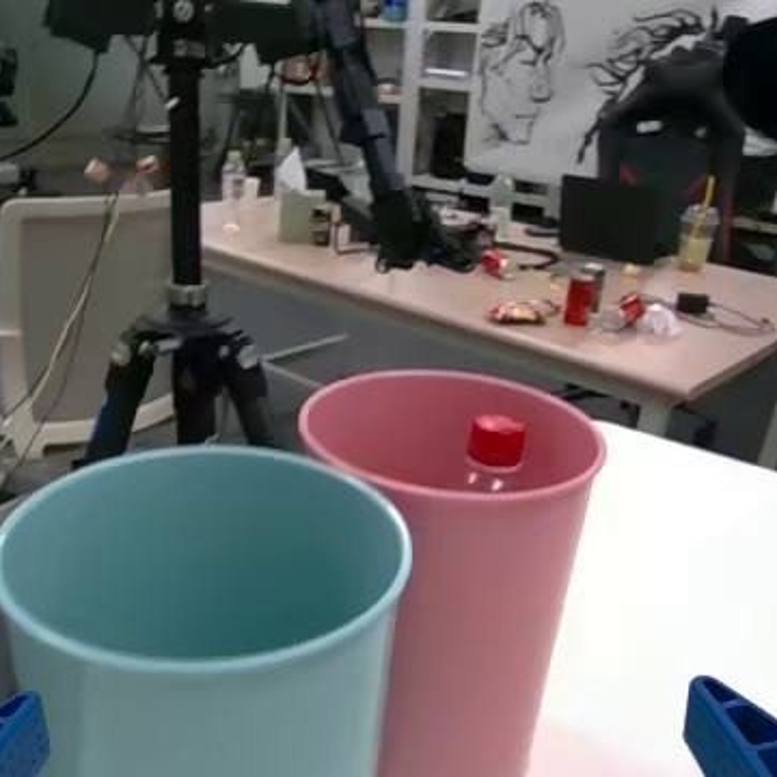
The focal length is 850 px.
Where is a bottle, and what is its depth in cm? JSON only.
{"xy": [495, 450], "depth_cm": 48.4}
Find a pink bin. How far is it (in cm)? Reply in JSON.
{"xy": [480, 618], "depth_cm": 41.8}
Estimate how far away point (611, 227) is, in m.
2.34
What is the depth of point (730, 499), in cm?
88.8
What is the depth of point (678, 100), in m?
2.95
